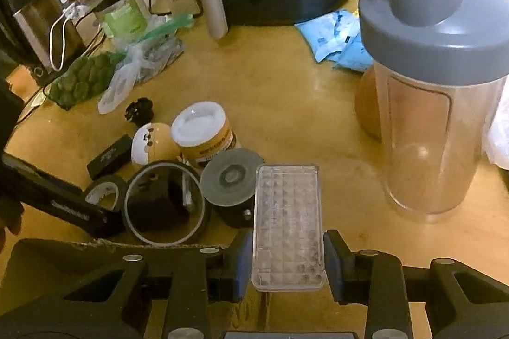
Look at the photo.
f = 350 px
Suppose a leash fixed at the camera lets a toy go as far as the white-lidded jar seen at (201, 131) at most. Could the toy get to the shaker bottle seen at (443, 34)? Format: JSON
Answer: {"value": "yes"}
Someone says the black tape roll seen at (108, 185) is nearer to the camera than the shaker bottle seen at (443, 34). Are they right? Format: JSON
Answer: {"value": "no"}
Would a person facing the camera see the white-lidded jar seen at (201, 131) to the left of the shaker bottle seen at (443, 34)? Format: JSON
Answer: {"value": "no"}
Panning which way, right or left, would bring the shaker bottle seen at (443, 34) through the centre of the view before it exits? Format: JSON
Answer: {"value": "right"}
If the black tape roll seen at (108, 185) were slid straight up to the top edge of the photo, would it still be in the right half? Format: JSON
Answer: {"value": "no"}
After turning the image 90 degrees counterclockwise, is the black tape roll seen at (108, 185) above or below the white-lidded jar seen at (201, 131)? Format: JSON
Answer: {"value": "below"}
